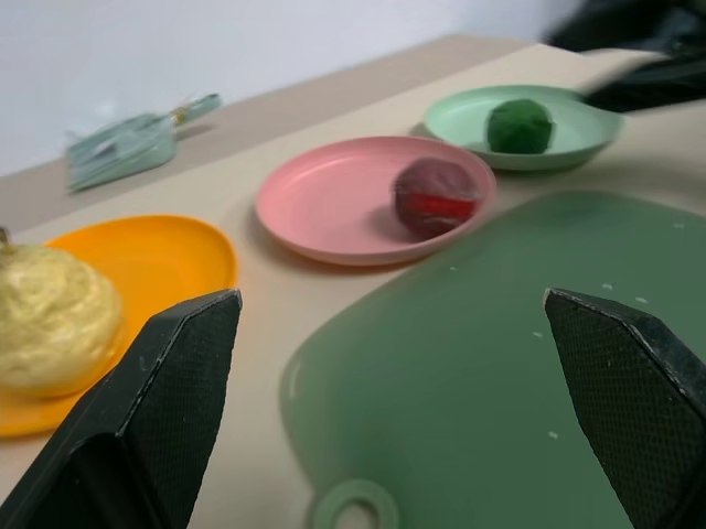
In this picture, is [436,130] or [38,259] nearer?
[38,259]

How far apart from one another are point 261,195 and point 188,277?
0.097 meters

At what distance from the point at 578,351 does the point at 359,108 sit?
1.771ft

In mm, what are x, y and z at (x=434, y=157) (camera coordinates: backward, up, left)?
(-404, 102, -74)

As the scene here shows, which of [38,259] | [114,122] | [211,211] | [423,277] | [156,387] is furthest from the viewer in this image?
[114,122]

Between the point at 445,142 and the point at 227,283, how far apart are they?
0.774 feet

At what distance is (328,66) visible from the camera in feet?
2.382

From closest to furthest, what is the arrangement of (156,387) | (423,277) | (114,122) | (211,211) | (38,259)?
(156,387) → (38,259) → (423,277) → (211,211) → (114,122)

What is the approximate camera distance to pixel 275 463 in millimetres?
199

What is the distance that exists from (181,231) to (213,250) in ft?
0.140

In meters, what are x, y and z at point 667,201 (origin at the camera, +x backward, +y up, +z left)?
(-0.329, 0.051, -0.239)

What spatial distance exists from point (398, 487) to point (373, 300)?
0.390 ft

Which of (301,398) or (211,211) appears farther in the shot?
(211,211)

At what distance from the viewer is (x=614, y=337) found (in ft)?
0.243

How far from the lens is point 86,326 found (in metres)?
0.226

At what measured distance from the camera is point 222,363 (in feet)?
0.287

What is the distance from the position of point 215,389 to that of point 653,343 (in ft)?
0.247

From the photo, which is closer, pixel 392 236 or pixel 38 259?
pixel 38 259

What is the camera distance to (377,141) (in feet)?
1.395

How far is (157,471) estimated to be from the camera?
0.062m

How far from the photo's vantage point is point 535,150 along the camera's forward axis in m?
0.379

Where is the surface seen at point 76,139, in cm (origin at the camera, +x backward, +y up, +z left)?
(-55.3, 16.4, 35.5)

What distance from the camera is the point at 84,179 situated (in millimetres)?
467
